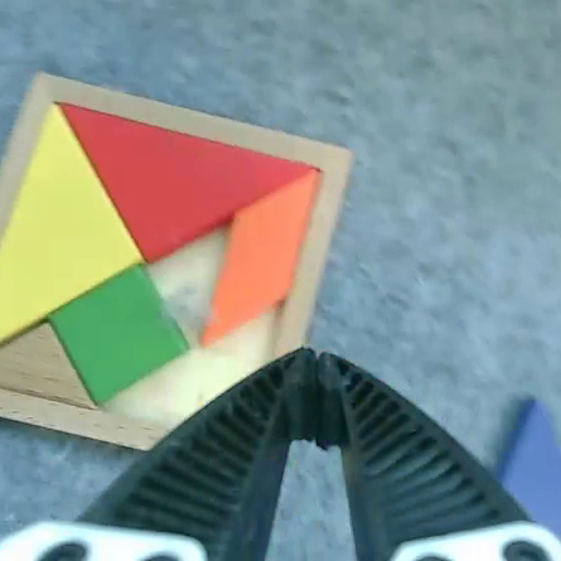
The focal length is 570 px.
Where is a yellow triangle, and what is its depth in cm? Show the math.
Location: (64, 242)
Edge pixels: (4, 230), (116, 272)
Size in the image = sqrt((116 - 4)^2 + (272 - 230)^2) = 120 px
Physical size ≈ 4.2 cm
Depth = focal length * physical size / size in the image = 570 * 4.2 / 120 = 19.9 cm
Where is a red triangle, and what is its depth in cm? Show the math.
Location: (177, 185)
Edge pixels: (155, 260), (187, 135)
Size in the image = sqrt((187 - 155)^2 + (260 - 135)^2) = 129 px
Physical size ≈ 4.8 cm
Depth = focal length * physical size / size in the image = 570 * 4.8 / 129 = 21.2 cm
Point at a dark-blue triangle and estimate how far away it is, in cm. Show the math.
Location: (532, 469)
Edge pixels: (515, 426), (557, 534)
Size in the image = sqrt((557 - 515)^2 + (534 - 426)^2) = 116 px
Physical size ≈ 4.0 cm
Depth = focal length * physical size / size in the image = 570 * 4.0 / 116 = 19.7 cm
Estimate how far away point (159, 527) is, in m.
0.078
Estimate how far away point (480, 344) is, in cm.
21.2
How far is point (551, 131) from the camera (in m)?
0.227
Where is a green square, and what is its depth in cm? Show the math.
Location: (117, 334)
Edge pixels: (72, 361), (162, 308)
Size in the image = sqrt((162 - 72)^2 + (361 - 308)^2) = 104 px
Physical size ≈ 3.4 cm
Depth = focal length * physical size / size in the image = 570 * 3.4 / 104 = 18.6 cm
